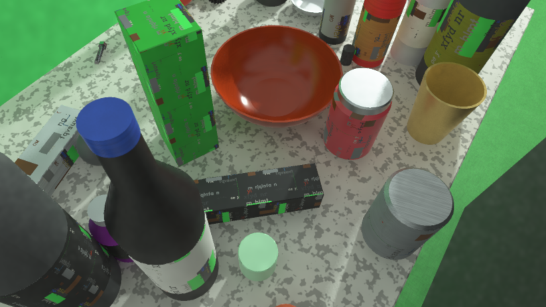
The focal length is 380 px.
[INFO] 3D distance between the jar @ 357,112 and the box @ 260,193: 15.4 centimeters.
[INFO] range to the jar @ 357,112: 46.1 centimeters.
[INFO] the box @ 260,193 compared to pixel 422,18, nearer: The box @ 260,193.
